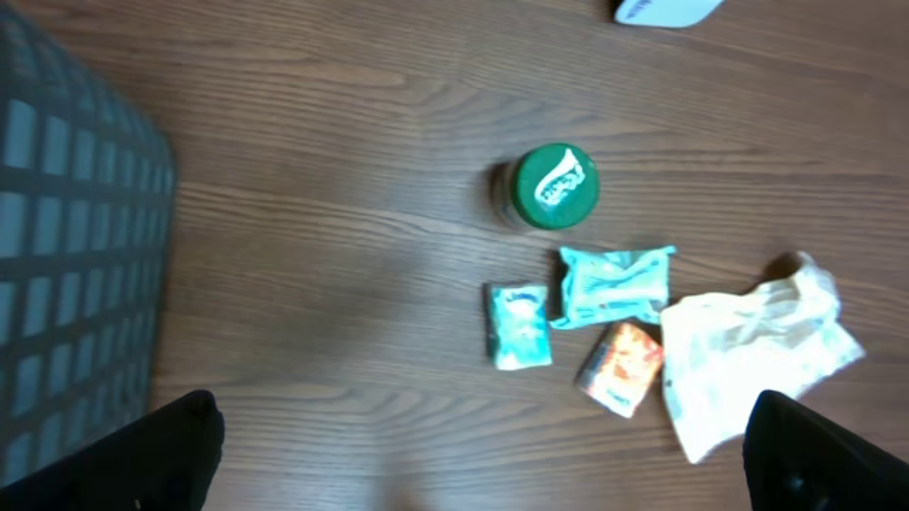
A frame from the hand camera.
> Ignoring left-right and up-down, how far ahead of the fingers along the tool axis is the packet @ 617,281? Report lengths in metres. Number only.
0.298
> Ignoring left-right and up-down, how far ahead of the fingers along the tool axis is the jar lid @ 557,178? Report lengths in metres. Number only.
0.265
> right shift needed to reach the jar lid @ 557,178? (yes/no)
yes
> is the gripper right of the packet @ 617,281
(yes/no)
no
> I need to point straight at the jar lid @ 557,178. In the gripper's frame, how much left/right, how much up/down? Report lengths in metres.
0.076 to the right and 0.027 down
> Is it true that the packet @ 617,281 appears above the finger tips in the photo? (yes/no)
yes
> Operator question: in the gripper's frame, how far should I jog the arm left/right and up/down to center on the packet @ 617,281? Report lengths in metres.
0.147 to the right and 0.133 down
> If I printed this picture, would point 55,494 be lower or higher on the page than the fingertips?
lower
